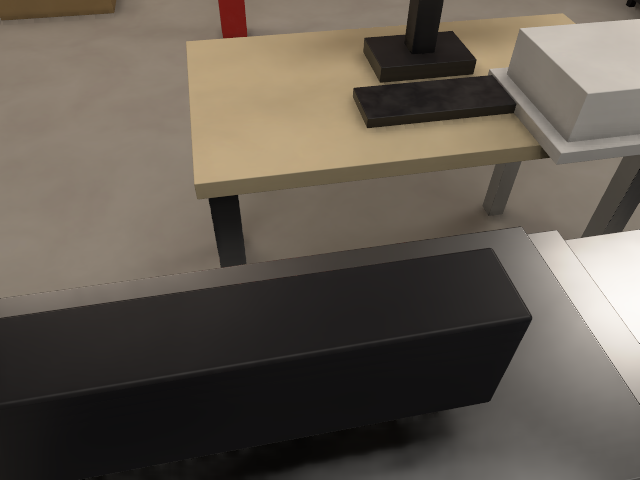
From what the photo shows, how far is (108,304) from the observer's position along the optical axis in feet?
0.686

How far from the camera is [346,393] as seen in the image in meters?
0.221

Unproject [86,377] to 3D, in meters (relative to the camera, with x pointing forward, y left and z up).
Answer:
(0.187, 0.082, -0.048)

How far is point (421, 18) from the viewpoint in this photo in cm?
123.0

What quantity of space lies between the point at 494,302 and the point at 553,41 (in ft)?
3.635

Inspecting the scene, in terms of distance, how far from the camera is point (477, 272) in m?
0.224

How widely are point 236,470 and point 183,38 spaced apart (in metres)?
3.142

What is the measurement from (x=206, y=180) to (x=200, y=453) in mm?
820

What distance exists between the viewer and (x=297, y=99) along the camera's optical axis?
1.216 meters

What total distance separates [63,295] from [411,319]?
0.238 metres

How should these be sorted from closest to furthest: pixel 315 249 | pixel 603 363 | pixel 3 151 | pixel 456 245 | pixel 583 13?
pixel 603 363 < pixel 456 245 < pixel 315 249 < pixel 3 151 < pixel 583 13

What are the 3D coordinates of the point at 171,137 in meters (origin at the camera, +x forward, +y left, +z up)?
(2.365, 0.662, 0.457)

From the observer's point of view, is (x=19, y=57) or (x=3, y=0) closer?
(x=19, y=57)

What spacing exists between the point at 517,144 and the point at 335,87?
43.5 cm

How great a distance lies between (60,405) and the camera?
185mm

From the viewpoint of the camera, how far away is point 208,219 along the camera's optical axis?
2002 mm

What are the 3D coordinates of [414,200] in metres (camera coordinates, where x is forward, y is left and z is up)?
(2.096, -0.373, 0.156)

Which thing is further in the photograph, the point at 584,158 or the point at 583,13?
the point at 583,13

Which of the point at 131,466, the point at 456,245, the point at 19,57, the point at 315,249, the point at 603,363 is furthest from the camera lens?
the point at 19,57

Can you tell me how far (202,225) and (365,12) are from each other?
80.95 inches

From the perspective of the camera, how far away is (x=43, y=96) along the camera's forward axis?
2586 millimetres

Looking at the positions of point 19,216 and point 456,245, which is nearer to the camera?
point 456,245

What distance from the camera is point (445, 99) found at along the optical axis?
117.9 cm
